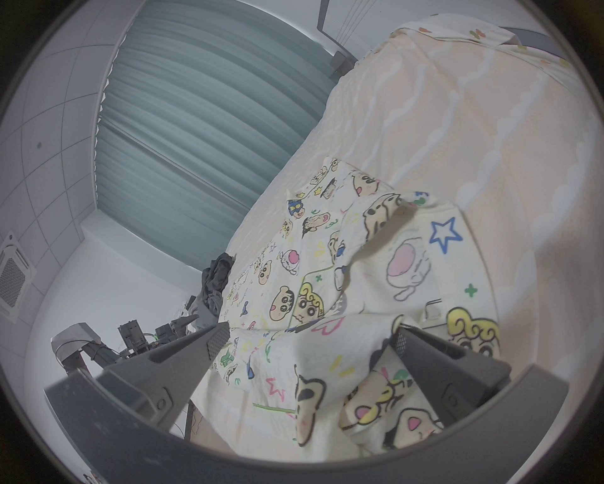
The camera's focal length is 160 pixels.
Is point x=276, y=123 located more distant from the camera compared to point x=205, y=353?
yep
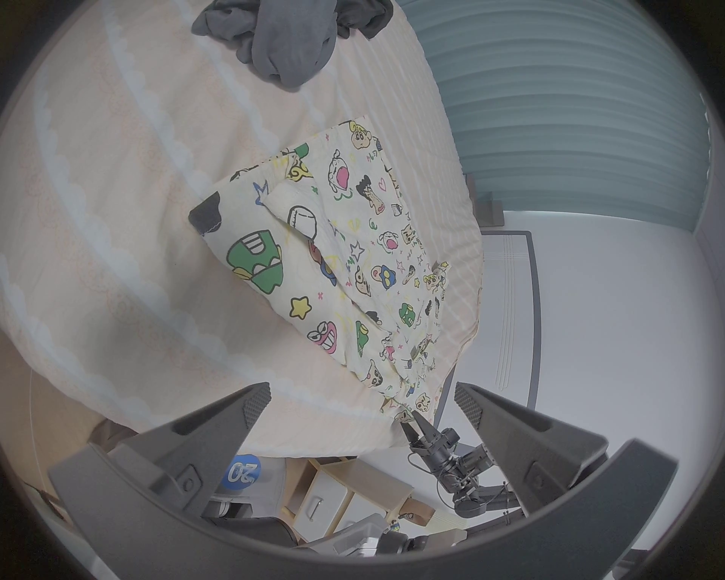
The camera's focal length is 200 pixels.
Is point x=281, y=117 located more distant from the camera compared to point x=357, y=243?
nope
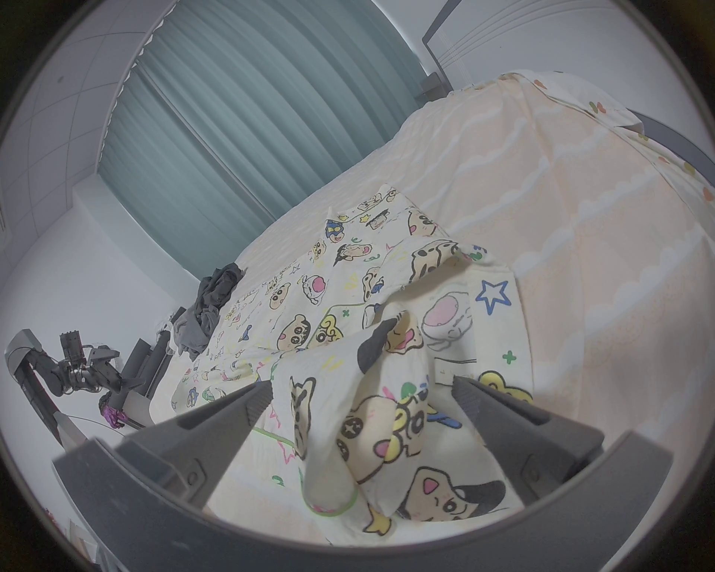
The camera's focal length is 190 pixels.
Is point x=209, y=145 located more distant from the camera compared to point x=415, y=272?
yep
